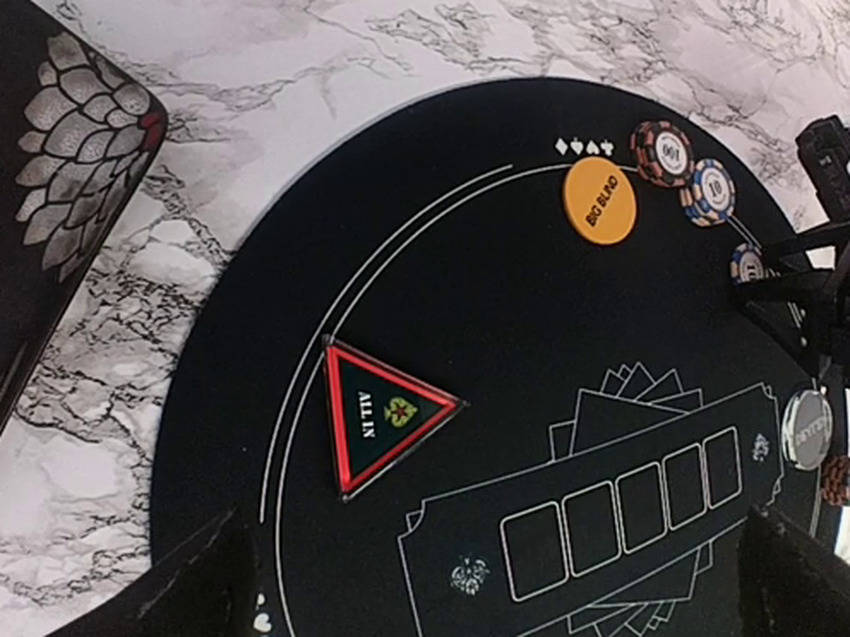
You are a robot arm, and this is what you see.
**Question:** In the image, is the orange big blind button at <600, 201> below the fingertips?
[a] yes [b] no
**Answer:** [b] no

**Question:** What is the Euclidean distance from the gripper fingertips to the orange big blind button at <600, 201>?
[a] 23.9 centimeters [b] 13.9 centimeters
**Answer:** [a] 23.9 centimeters

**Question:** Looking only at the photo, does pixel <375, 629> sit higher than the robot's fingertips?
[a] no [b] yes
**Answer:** [a] no

